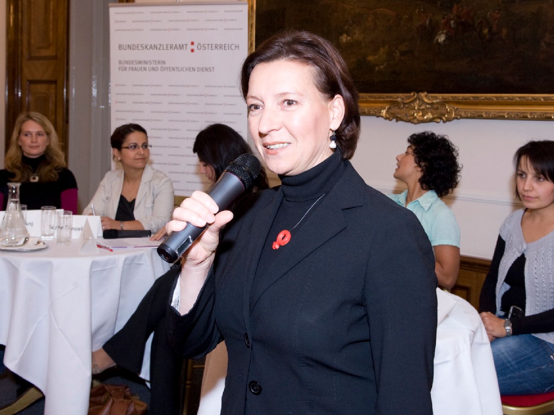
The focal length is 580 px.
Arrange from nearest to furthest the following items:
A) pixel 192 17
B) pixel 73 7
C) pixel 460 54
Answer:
1. pixel 460 54
2. pixel 192 17
3. pixel 73 7

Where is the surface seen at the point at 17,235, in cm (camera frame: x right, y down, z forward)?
(-142, 15, 321)

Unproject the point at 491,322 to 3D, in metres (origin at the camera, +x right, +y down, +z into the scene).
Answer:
(0.99, 0.53, 2.67)

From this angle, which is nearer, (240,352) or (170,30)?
(240,352)

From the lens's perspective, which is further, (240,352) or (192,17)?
(192,17)

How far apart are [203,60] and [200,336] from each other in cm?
416

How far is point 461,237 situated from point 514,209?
19.4 inches

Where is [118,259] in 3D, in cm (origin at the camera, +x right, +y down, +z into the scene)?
(-86, 28, 316)

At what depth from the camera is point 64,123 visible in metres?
6.95

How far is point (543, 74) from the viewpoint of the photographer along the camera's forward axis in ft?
13.3

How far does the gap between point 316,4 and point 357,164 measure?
146cm

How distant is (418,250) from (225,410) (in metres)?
0.60

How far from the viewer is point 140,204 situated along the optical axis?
447 cm

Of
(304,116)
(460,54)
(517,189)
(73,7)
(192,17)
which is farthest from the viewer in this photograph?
(73,7)

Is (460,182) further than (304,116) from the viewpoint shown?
Yes

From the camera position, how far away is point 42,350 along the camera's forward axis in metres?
3.08

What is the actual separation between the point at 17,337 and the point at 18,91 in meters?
5.05

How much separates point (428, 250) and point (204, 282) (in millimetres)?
517

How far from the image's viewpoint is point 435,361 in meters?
1.90

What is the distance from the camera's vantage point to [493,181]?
4428 mm

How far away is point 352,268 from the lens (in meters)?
1.23

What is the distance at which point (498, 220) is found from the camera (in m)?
4.43

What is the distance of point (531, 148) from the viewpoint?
2.96 meters
